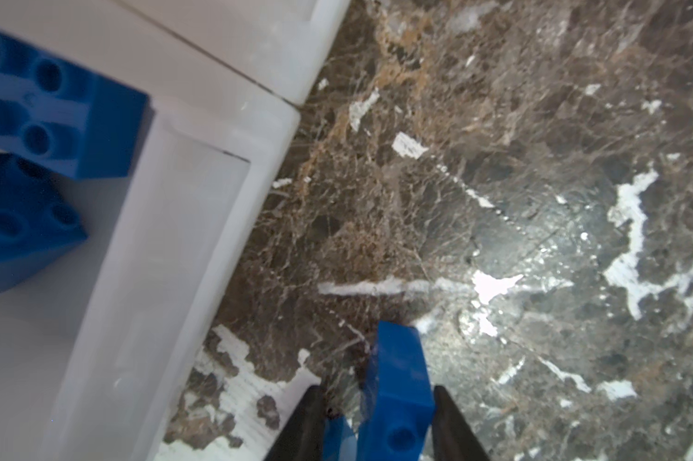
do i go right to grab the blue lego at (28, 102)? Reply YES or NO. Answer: NO.
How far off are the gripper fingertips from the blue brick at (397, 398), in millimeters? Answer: 17 mm.
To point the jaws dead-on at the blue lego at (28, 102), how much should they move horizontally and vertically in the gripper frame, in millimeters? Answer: Left: 95 mm; up: 78 mm.
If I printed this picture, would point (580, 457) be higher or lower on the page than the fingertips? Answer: Lower.
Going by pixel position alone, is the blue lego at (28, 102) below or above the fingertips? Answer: Above.
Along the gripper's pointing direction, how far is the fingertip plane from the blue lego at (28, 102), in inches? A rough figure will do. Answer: 1 in.
